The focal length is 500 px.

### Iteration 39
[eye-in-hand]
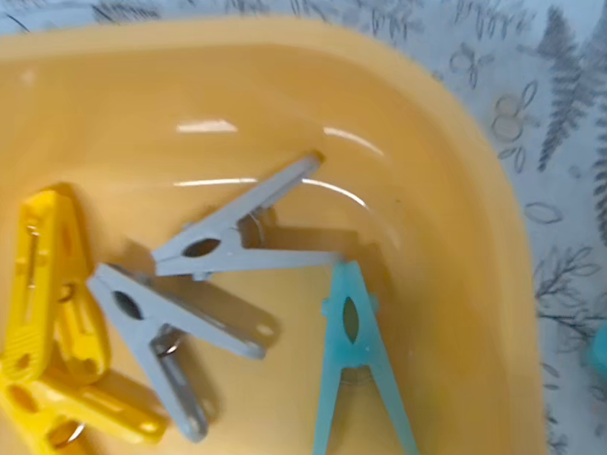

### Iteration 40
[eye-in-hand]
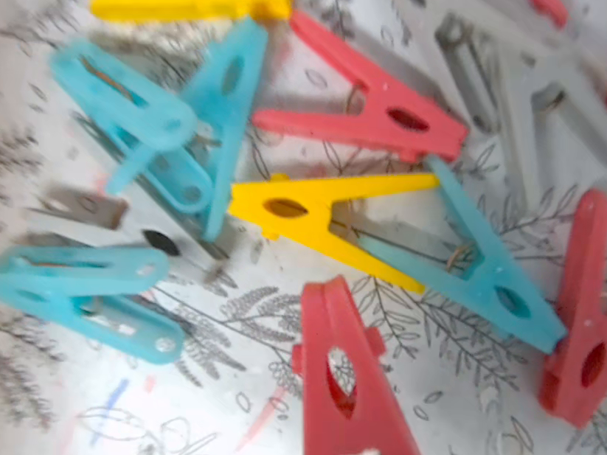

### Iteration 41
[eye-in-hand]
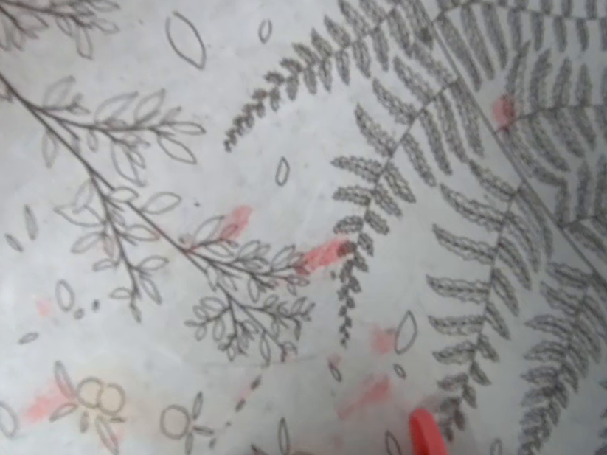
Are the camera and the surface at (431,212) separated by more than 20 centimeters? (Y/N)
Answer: N
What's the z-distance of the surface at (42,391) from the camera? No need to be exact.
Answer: 9 centimeters
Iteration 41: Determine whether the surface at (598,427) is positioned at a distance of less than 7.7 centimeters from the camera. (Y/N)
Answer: N
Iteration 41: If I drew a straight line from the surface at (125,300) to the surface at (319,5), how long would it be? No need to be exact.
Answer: 7 centimeters
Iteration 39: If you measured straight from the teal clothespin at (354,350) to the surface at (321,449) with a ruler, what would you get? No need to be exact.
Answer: 3 centimeters
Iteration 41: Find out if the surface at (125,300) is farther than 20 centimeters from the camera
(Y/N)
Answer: N
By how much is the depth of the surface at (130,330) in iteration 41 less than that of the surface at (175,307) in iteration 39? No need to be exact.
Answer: 5 centimeters
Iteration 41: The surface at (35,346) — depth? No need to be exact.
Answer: 9 centimeters
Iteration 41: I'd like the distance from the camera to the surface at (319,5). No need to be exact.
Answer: 10 centimeters
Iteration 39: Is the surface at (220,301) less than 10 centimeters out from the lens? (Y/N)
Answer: N
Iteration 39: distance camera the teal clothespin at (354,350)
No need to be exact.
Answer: 14 centimeters
